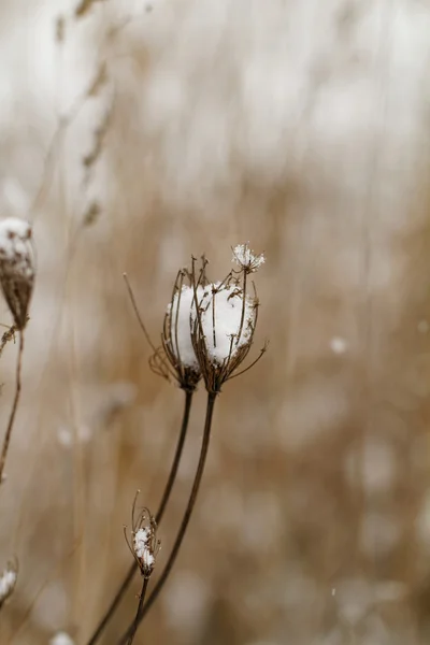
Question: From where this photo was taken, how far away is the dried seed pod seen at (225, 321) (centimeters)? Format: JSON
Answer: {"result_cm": 39.1}

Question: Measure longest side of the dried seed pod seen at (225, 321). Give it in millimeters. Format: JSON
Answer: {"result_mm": 63}

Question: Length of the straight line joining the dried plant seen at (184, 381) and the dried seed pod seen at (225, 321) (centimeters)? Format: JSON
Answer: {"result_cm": 3.2}

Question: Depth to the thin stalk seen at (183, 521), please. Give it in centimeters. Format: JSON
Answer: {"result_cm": 38.8}

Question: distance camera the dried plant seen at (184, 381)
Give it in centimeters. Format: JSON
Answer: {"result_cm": 39.9}

